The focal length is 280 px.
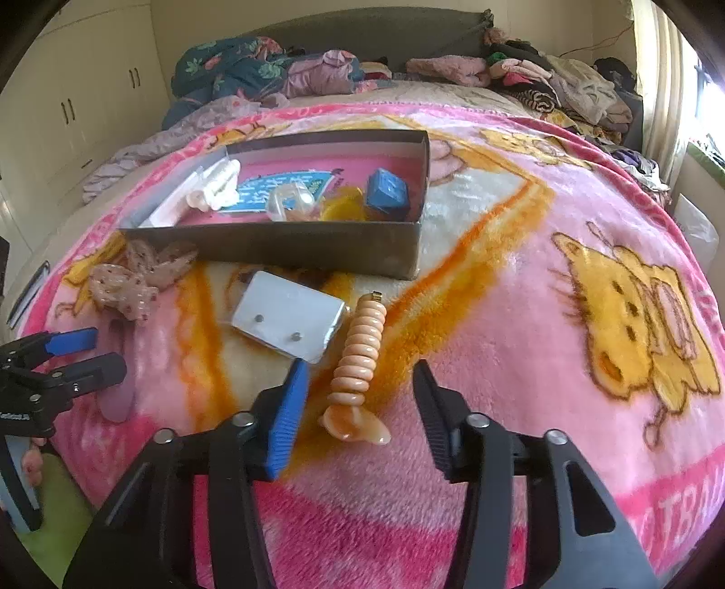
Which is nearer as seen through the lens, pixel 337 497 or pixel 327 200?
pixel 337 497

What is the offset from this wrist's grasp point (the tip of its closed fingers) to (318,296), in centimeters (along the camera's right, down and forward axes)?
(-2.5, -3.8, 3.0)

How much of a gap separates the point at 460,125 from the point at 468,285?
45.1 centimetres

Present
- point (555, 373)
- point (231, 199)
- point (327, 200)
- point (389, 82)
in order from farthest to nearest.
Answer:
1. point (389, 82)
2. point (231, 199)
3. point (327, 200)
4. point (555, 373)

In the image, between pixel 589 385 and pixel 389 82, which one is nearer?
pixel 589 385

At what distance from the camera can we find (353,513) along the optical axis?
9.5 cm

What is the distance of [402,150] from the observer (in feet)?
1.02

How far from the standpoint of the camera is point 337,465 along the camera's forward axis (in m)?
0.11

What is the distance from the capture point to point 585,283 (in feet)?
0.51

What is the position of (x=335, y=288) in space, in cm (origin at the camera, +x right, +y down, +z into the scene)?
(-1.6, -0.6, 17.6)

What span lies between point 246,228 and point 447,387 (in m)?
0.15

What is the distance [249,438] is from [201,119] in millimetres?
1149

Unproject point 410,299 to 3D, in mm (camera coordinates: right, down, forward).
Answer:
(30, 1, 164)

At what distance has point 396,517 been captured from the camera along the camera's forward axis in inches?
3.62

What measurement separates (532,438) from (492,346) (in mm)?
74

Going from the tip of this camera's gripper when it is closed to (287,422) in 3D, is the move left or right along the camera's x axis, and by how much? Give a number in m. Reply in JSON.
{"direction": "left", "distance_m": 0.025}

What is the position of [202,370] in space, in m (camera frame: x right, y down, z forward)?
(-0.097, 0.045, 0.148)

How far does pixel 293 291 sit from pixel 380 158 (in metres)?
0.23

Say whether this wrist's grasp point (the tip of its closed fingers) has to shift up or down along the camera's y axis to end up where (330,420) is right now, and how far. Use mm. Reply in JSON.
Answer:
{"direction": "down", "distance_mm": 19}

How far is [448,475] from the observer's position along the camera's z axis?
0.207 feet

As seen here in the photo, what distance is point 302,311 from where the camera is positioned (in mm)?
155

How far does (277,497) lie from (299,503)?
11 millimetres

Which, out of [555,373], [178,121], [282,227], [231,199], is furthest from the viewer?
[178,121]

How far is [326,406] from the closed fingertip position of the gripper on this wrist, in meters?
0.03

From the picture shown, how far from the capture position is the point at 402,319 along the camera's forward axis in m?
0.16

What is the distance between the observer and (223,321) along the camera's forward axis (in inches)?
6.65

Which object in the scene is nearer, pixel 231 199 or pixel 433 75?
pixel 231 199
